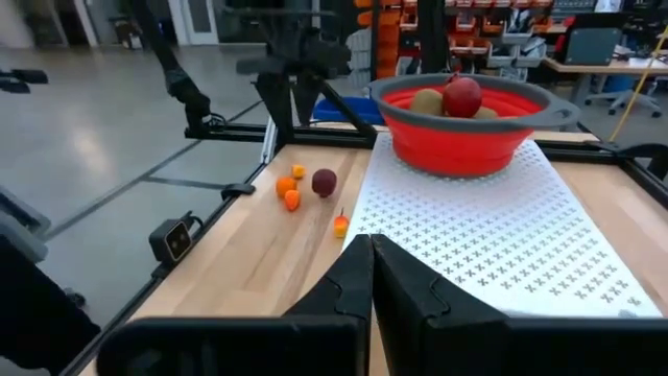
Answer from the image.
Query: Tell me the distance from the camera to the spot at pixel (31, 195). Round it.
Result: 2.5m
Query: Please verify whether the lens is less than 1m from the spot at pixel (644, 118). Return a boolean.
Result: false
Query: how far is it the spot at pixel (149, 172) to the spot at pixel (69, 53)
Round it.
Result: 6.0m
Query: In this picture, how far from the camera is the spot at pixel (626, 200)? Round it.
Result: 0.6m
